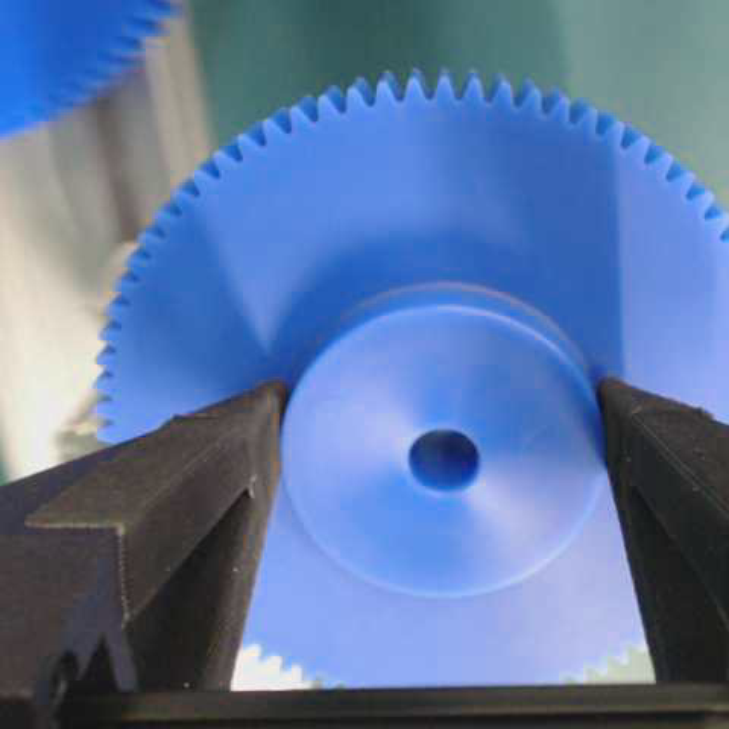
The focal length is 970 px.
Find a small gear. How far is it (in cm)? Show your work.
Location: (441, 441)
Opposite edges: (275, 506), (711, 198)
Size in the image = sqrt((711 - 275)**2 + (506 - 198)**2) = 534 px
True size ~ 8.7 cm
Distance from the camera = focal length * true size / size in the image = 970 * 8.7 / 534 = 15.8 cm
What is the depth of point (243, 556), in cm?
14.4
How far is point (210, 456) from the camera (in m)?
0.13
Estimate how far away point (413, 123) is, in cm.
14.9
